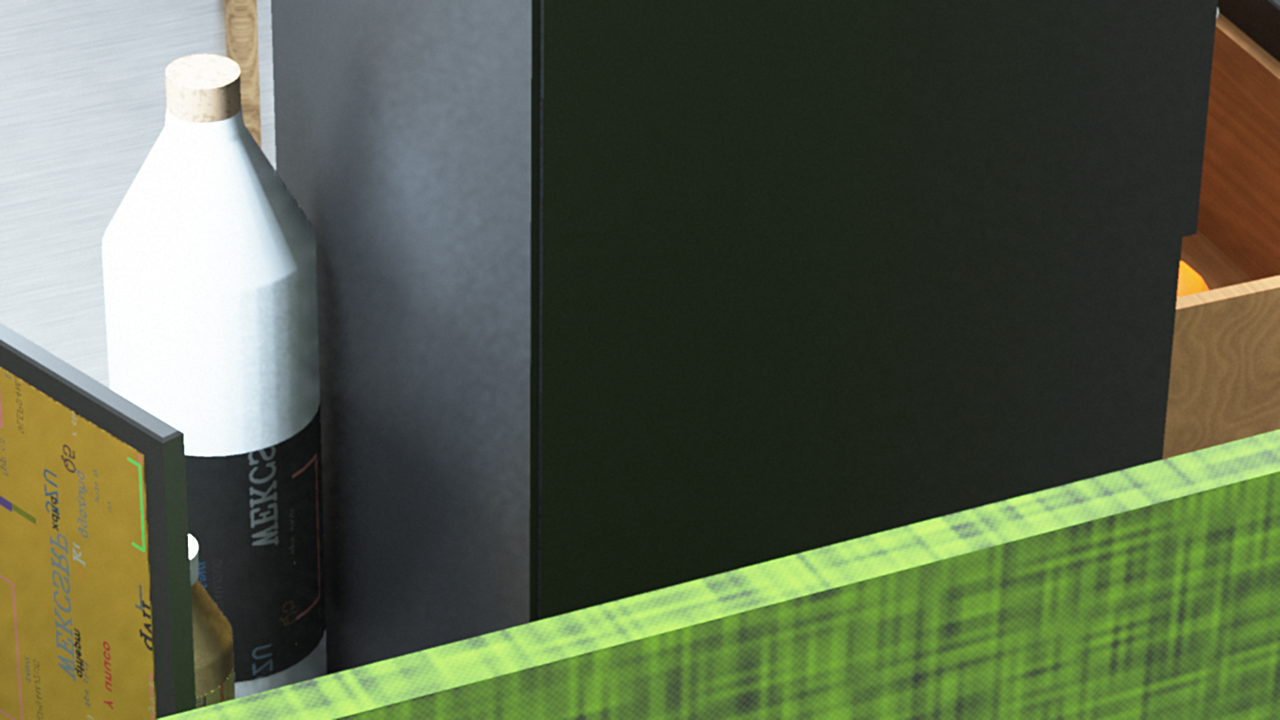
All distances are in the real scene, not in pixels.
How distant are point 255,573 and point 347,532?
0.048 metres

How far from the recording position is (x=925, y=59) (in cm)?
164.1

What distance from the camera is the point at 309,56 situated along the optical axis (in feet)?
5.966

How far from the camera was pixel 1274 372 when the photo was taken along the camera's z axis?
1.802 metres

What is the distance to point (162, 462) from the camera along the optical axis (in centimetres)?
127.7

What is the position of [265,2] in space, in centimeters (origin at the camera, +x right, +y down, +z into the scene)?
(-35.3, -33.7, 419.1)

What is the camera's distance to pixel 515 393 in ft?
5.449

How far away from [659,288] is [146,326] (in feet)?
0.892

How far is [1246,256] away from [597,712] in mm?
799

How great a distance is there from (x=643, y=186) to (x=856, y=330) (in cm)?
12.1

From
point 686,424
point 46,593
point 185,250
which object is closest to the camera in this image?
point 46,593

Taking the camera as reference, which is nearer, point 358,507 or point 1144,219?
point 1144,219

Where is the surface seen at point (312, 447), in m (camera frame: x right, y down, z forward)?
(-0.138, 0.037, 1.873)

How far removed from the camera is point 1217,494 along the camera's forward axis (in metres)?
1.331

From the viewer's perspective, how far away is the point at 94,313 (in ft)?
12.111

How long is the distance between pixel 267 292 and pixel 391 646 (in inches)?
6.62

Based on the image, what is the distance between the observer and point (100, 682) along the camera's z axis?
1.347 m

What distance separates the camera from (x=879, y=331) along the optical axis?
5.560 ft

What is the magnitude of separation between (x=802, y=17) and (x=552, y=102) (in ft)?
0.325

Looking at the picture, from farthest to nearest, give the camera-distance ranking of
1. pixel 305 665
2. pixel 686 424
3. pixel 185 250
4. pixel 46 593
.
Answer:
pixel 305 665 → pixel 185 250 → pixel 686 424 → pixel 46 593

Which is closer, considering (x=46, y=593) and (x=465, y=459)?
(x=46, y=593)

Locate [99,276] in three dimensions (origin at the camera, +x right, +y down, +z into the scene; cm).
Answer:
(-45.5, -7.0, 374.4)

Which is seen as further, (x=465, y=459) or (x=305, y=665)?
(x=305, y=665)
